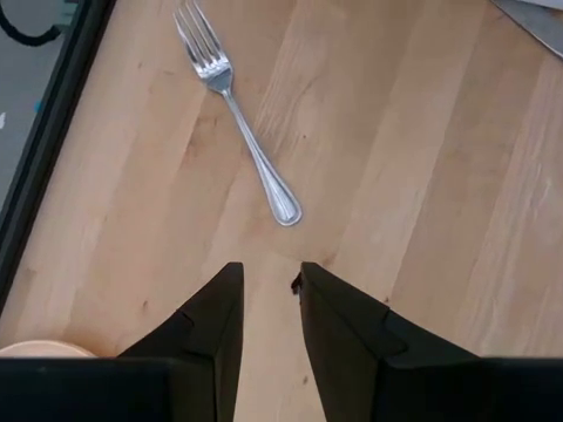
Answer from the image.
If the silver fork seen at [210, 62] stays put and the knife seen at [534, 18] is nudged sideways toward it, is the knife seen at [534, 18] nudged left or right?
Left
Of right or left, which half of the picture contains the knife seen at [534, 18]?
Right
